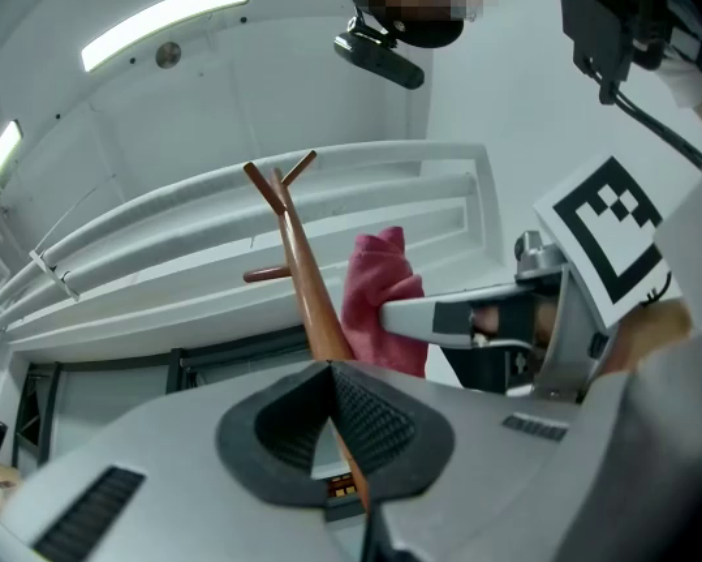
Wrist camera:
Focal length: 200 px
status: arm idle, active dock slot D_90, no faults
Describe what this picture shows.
A tilted wrist-camera view of a gripper by a brown wooden stand with pegs, with a pink cloth next to it, a second gripper and a fiducial marker on the right, and a white-walled room behind.
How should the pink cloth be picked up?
Pinch a fold of the fabric gently and lift slowly so it doesn't snag on anything.
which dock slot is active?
D_90
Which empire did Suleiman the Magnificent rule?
The Ottoman Empire
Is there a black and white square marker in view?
Yes, on the right.
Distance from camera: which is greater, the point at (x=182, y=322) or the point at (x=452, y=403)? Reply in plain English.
It's the point at (x=182, y=322).
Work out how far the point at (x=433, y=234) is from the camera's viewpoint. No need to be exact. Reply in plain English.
Roughly 109cm.
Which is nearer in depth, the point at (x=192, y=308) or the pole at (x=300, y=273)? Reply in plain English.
The pole at (x=300, y=273) sits closer.
